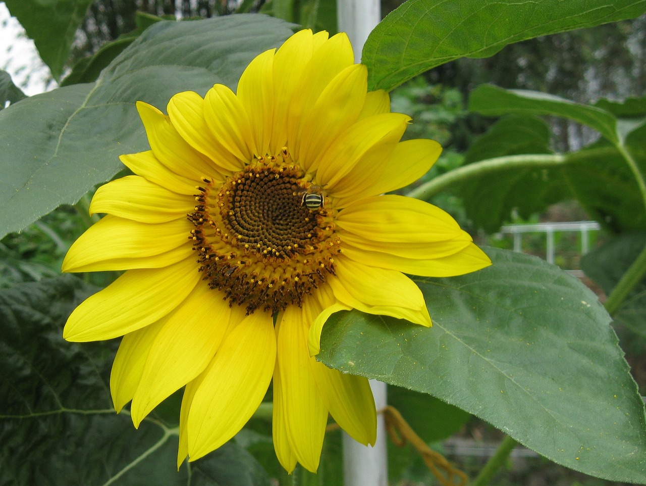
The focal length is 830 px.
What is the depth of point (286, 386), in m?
0.307
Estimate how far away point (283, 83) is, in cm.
31.0
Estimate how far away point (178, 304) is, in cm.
32.0
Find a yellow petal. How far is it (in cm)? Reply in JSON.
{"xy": [300, 390], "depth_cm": 30.4}
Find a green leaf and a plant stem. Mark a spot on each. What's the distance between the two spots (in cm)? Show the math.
Green leaf: at (540, 106), depth ≈ 44.7 cm
Plant stem: at (506, 164), depth ≈ 41.0 cm
Difference across the image ≈ 4.3 cm
Depth difference = 44.7 - 41.0 = 3.7 cm
Total distance = sqrt(difference across the image^2 + depth difference^2) = sqrt(4.3^2 + 3.7^2) = 5.7 cm
